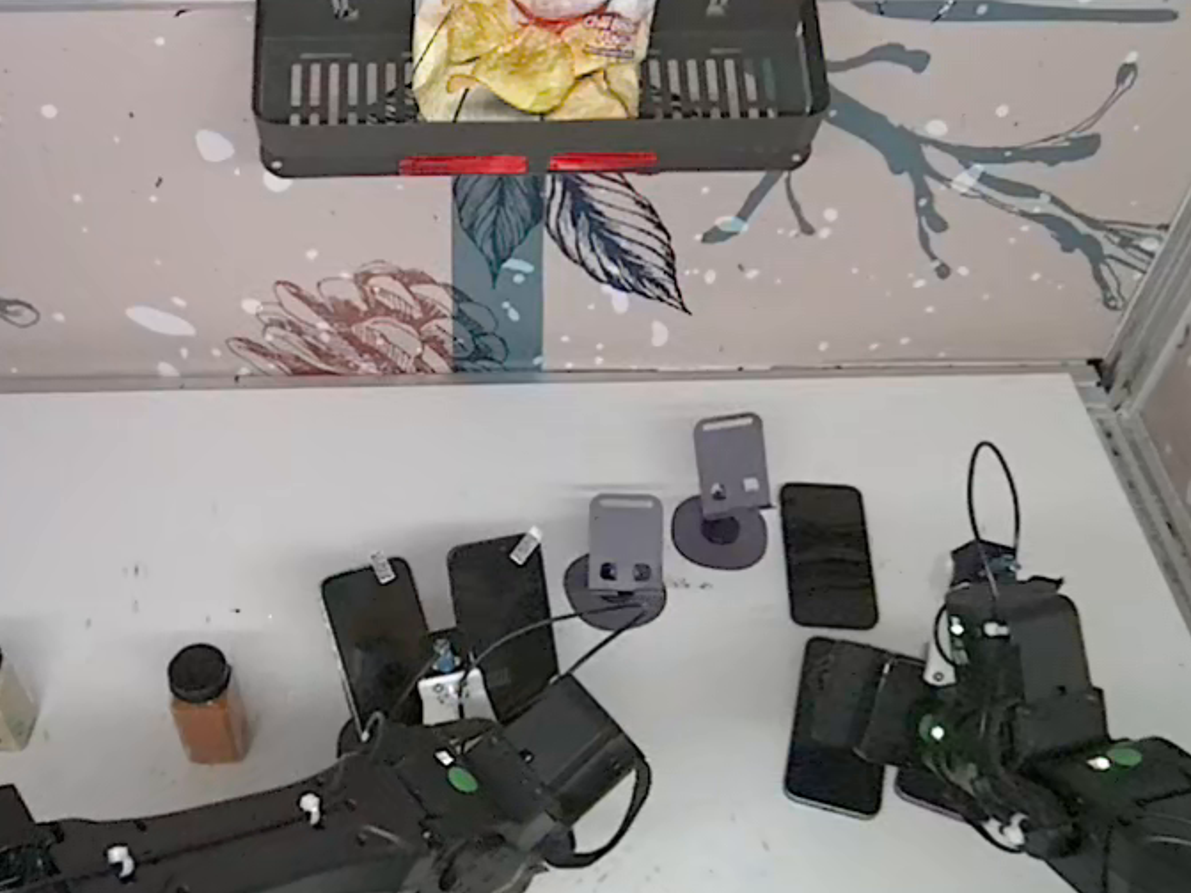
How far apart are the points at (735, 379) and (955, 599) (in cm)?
58.8
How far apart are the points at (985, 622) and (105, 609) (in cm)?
69.1
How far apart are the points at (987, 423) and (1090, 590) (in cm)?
20.3
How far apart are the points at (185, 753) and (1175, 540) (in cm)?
89.8
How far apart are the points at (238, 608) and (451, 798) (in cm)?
49.9
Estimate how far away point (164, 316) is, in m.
1.23
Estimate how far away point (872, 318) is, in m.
1.23
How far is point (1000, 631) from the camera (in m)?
0.68
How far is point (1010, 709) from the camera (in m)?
0.67
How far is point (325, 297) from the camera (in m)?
1.22
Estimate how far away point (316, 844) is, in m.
0.55
